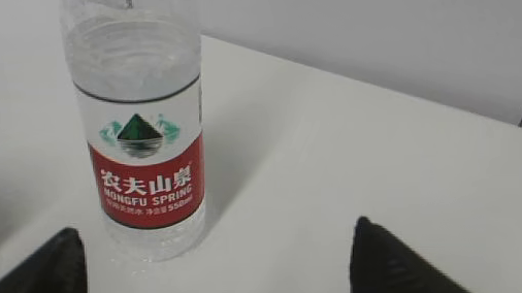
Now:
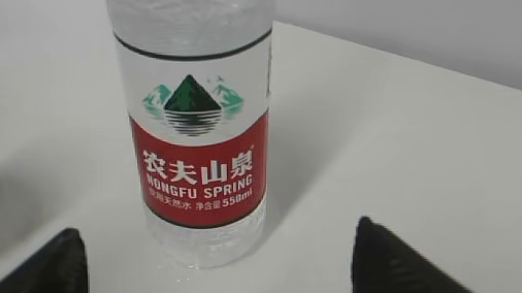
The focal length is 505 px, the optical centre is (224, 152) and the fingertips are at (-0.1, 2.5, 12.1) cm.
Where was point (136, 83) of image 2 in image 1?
[93, 119]
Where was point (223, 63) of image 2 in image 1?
[162, 104]
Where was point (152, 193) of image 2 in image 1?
[109, 203]
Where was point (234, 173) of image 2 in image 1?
[176, 184]
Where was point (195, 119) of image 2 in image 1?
[143, 145]
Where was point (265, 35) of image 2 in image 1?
[195, 80]
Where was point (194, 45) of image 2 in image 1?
[139, 92]
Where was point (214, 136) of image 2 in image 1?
[158, 157]
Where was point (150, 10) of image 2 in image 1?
[102, 64]
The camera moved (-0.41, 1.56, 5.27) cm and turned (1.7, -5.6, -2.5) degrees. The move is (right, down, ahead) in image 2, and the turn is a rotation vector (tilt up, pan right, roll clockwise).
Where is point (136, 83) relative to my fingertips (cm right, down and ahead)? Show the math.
Match in image 1: (93, 119)
Lens distortion: small
Without the rotation = (93, 119) rotated by (-1.7, 5.6, 2.5) degrees = (146, 130)
Shift in y = 130 - 83 = 47 px
Pixels from centre = 130 - 152 = -22 px
Depth = (focal length × move down - pixels from centre × move ahead) / shift = (505 × 1.56 - (-22) × 5.27) / 47 = (787.8 - (-115.94)) / 47 = 903.74 / 47 = 19.2 cm
Right of the camera = (x - centre x) × depth / focal length = (136 - 224) × 19.2 / 505 = -3.3 cm
Down from the camera = (y - centre y) × depth / focal length = (83 - 152) × 19.2 / 505 = -2.6 cm
From the fingertips = (right, down, depth) - fingertips = (-3.3, -2.6, 19.2) - (-0.1, 2.5, 12.1) = (-3.2, -5.1, 7.1) cm
Between the fingers? no
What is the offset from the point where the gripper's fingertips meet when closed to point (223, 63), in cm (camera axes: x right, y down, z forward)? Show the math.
Match in image 1: (162, 104)
Lens distortion: small
Without the rotation = (162, 104) rotated by (-1.7, 5.6, 2.5) degrees = (214, 118)
Shift in y = 118 - 63 = 55 px
Pixels from centre = 118 - 152 = -34 px
Depth = (focal length × move down - pixels from centre × move ahead) / shift = (505 × 1.56 - (-34) × 5.27) / 55 = (787.8 - (-179.18)) / 55 = 966.98 / 55 = 17.6 cm
Right of the camera = (x - centre x) × depth / focal length = (223 - 224) × 17.6 / 505 = 0.0 cm
Down from the camera = (y - centre y) × depth / focal length = (63 - 152) × 17.6 / 505 = -3.1 cm
From the fingertips = (right, down, depth) - fingertips = (0.0, -3.1, 17.6) - (-0.1, 2.5, 12.1) = (0.1, -5.6, 5.5) cm
Between the fingers? no
